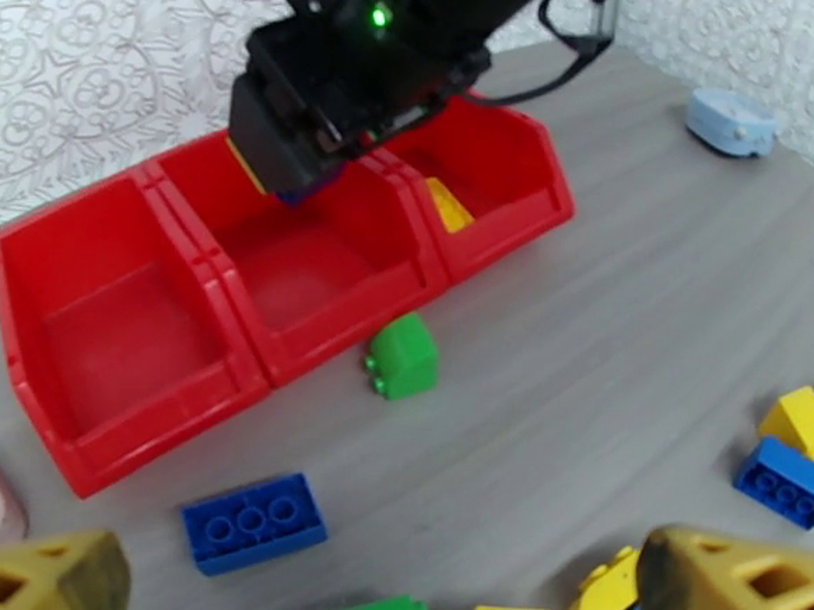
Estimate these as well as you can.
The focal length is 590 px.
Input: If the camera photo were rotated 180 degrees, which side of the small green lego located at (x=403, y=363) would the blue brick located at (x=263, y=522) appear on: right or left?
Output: Right
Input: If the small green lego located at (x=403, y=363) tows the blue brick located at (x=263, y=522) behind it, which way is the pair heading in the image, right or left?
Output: Right
